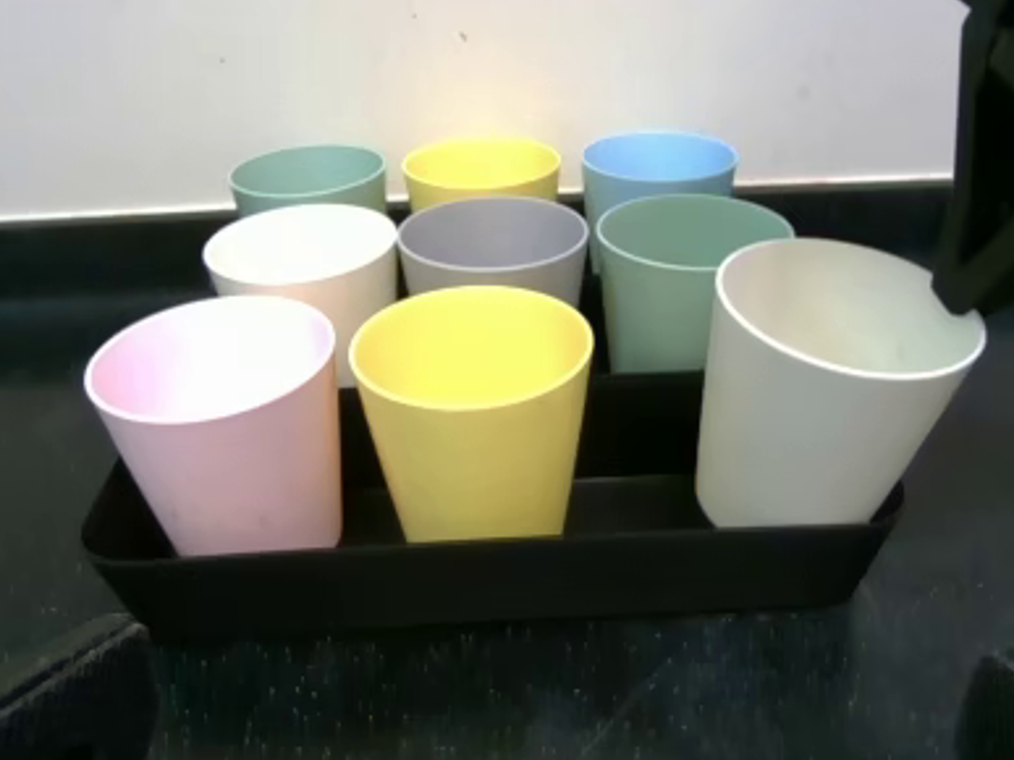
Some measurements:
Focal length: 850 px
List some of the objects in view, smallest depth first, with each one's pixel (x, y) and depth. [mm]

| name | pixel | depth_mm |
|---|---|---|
| pink cup | [224, 412] | 244 |
| black tray | [638, 541] | 263 |
| yellow cup | [472, 397] | 309 |
| gray cup | [525, 242] | 373 |
| green cup | [661, 255] | 384 |
| blue cup | [622, 169] | 431 |
| yellow cup | [454, 169] | 440 |
| green cup | [323, 174] | 455 |

